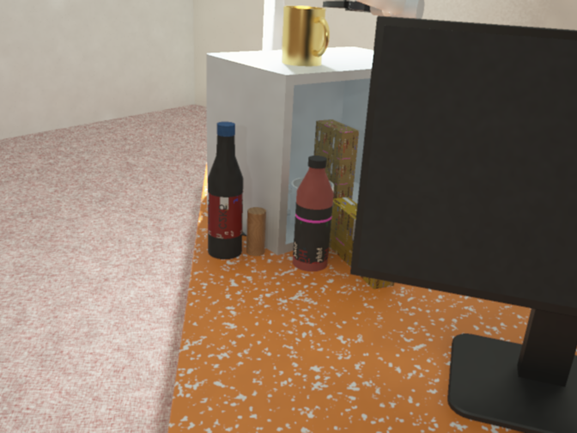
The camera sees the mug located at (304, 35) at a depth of 97 cm.
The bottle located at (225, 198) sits 95 cm from the camera.
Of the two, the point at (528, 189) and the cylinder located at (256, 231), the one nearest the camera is the point at (528, 189).
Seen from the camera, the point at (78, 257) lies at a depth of 227 cm.
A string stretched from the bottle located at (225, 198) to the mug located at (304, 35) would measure 30 cm.
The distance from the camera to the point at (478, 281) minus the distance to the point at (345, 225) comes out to -31 cm.
